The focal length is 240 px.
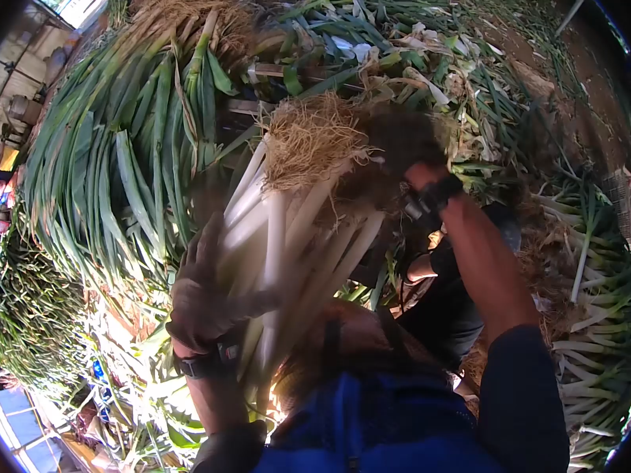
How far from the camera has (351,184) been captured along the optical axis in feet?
0.984

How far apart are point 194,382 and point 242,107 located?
0.658m

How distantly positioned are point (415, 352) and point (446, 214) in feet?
0.868

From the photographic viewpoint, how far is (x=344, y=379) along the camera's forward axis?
0.798 ft

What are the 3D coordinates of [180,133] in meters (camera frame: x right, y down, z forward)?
(-0.325, -0.250, 0.479)

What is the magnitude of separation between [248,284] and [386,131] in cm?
26.2

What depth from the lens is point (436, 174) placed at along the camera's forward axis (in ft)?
0.836

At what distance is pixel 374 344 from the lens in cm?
38.4

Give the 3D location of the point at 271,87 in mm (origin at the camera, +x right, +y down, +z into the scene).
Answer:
(-158, -540, 743)

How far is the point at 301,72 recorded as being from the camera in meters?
0.590

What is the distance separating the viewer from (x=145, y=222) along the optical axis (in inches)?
18.09

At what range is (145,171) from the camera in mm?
454

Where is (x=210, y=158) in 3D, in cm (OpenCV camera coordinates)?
(-27.1, -20.3, 55.9)

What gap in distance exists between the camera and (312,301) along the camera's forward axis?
33.9 centimetres

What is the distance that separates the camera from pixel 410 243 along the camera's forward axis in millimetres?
728
